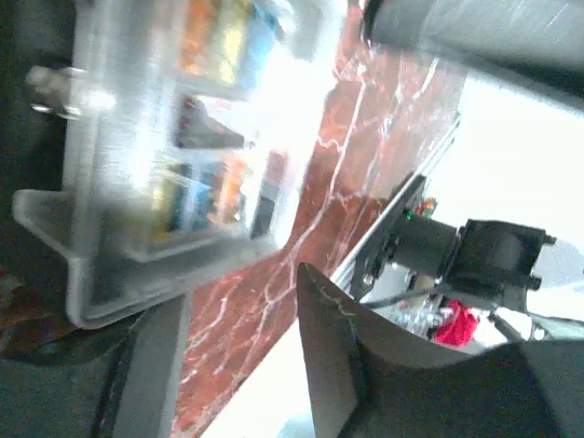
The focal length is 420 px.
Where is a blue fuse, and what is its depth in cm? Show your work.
Position in the image: (261, 26)
Endpoints: (251, 89), (265, 11)
Apparent size = sqrt((265 - 251)**2 + (89 - 11)**2) = 79 px
Real size ~ 1.8 cm
Depth = focal length * real size / apparent size = 420 * 1.8 / 79 = 9.6 cm
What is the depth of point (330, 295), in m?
0.11
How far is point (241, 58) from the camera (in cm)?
9.8
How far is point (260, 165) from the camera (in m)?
0.12
